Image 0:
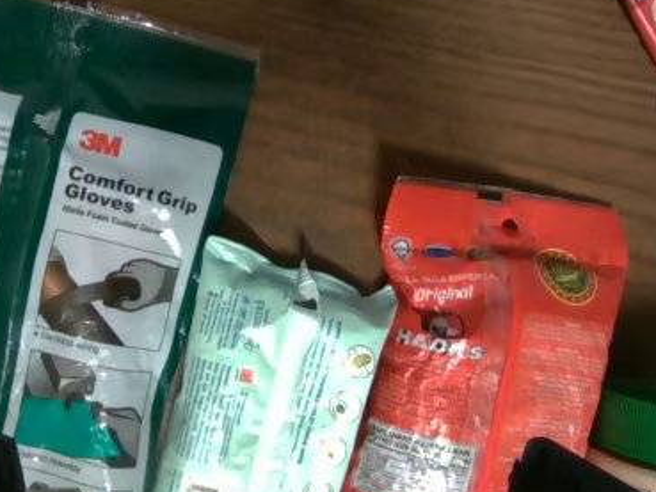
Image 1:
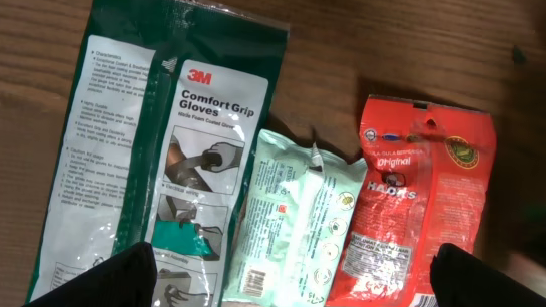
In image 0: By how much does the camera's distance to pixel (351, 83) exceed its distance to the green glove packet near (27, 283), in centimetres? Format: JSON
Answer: {"result_cm": 4.4}
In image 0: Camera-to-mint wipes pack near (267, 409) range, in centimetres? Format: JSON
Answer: {"result_cm": 22.2}
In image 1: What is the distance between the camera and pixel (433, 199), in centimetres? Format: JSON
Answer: {"result_cm": 21.7}
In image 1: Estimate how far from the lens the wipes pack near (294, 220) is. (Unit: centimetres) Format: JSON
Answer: {"result_cm": 22.6}
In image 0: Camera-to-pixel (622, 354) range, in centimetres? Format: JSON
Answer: {"result_cm": 28.0}
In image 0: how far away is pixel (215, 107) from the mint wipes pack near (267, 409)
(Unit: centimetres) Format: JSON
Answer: {"result_cm": 12.3}
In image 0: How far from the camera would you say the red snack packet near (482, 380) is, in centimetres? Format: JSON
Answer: {"result_cm": 22.9}
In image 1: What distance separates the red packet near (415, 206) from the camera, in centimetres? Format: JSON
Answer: {"result_cm": 21.8}
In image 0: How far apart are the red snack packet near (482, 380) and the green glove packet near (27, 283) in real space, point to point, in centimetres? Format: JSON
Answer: {"result_cm": 17.9}
